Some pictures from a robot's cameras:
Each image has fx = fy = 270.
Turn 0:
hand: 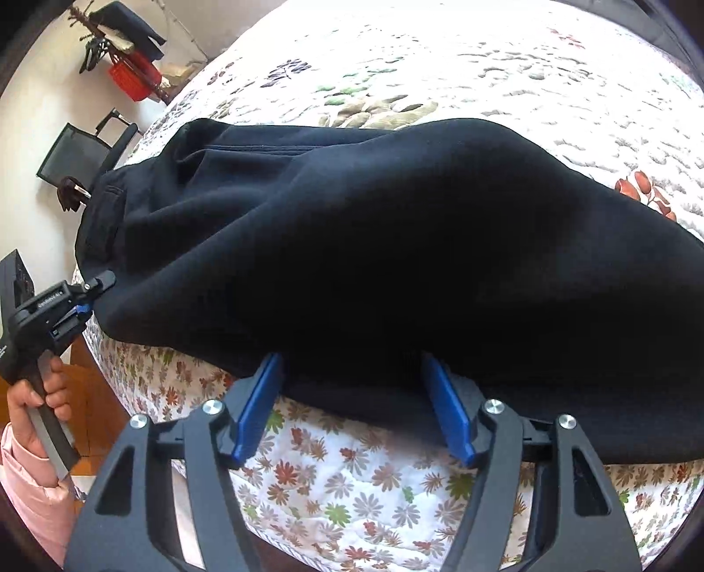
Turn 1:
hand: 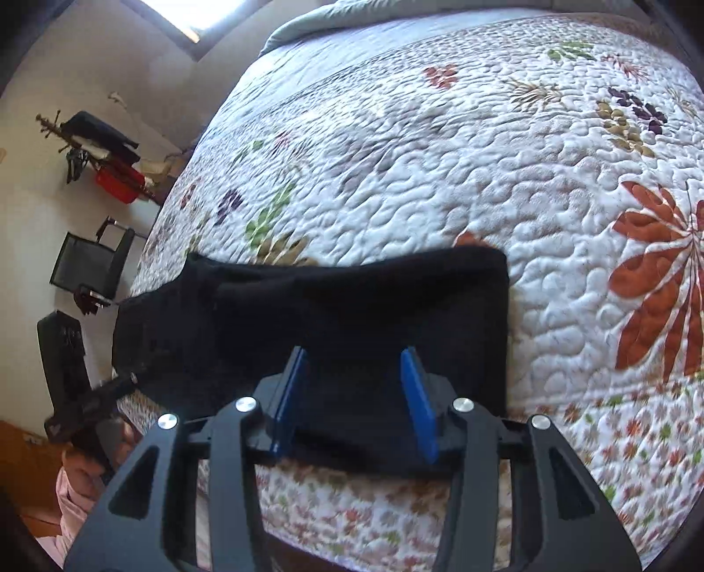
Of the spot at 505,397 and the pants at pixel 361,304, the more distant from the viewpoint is the pants at pixel 361,304.
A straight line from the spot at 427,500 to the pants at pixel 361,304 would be 144 millimetres long.
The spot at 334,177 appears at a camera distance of 278 millimetres.
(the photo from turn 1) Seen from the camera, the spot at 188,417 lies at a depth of 246 millimetres.
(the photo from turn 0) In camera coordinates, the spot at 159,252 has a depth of 161 millimetres.
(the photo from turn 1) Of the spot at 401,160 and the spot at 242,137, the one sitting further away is the spot at 242,137.
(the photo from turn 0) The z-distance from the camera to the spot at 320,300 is 102 millimetres.
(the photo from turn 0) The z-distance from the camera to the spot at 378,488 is 95 millimetres.
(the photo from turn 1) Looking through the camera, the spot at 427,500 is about 132 millimetres away.
